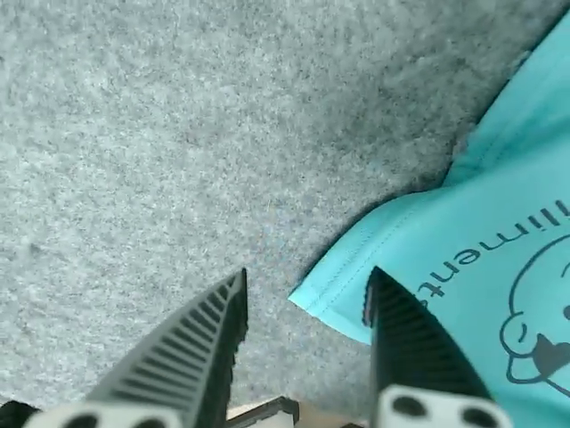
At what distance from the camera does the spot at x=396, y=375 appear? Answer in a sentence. The spot at x=396, y=375 sits about 8 cm away.
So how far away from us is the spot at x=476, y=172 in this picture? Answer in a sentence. I'd say 19 cm.
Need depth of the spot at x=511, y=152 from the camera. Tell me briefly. Somewhere near 18 cm.
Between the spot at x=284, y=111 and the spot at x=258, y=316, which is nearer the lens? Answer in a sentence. The nearer one is the spot at x=284, y=111.
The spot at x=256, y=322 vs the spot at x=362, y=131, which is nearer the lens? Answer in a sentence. That would be the spot at x=362, y=131.
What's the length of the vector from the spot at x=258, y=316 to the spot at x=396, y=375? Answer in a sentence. I'd say 15 cm.
